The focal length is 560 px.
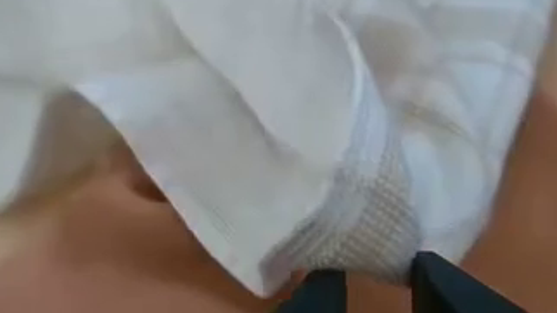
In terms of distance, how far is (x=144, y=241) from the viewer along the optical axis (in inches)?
7.55

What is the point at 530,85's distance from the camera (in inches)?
7.64

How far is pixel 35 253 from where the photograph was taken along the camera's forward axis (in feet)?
0.640

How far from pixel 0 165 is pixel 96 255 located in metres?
0.098

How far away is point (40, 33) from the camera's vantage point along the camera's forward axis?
255 millimetres

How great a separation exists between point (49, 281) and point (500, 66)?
17.1cm

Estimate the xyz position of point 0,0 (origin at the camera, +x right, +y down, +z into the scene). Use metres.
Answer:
(-0.120, -0.067, 0.255)

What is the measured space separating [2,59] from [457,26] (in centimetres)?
19.6

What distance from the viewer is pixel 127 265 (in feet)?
0.628

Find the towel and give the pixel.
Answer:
(360, 242)

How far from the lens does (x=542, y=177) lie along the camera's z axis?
0.191m

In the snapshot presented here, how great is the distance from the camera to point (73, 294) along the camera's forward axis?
18.9 cm

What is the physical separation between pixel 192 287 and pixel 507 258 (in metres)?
0.108

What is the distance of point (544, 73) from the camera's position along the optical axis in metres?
0.244

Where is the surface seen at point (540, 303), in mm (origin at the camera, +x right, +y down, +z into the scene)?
(87, 49, 177)
